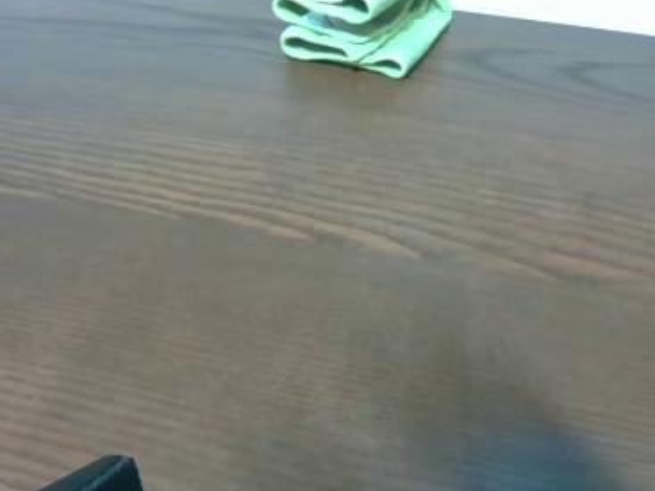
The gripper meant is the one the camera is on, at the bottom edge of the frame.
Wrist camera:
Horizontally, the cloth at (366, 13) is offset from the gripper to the left.
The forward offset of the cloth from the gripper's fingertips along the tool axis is 40.3 cm.
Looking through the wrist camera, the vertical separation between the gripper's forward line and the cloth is 6.4 cm up.
